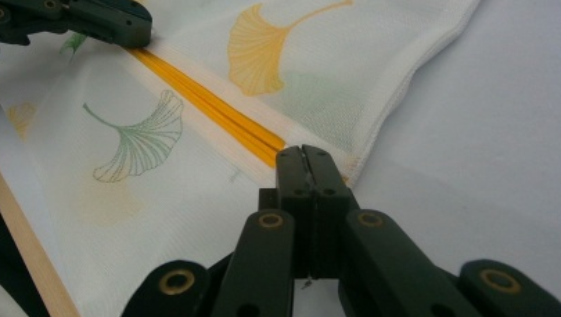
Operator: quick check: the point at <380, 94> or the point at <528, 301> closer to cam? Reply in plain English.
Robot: The nearer to the camera, of the point at <380, 94> and the point at <528, 301>, is the point at <528, 301>.
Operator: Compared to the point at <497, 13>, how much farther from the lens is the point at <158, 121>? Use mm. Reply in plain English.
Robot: The range offset of the point at <158, 121> beyond the point at <497, 13> is 47 millimeters.
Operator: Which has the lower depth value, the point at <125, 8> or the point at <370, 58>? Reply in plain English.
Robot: Between the point at <125, 8> and the point at <370, 58>, the lens is nearest to the point at <370, 58>.
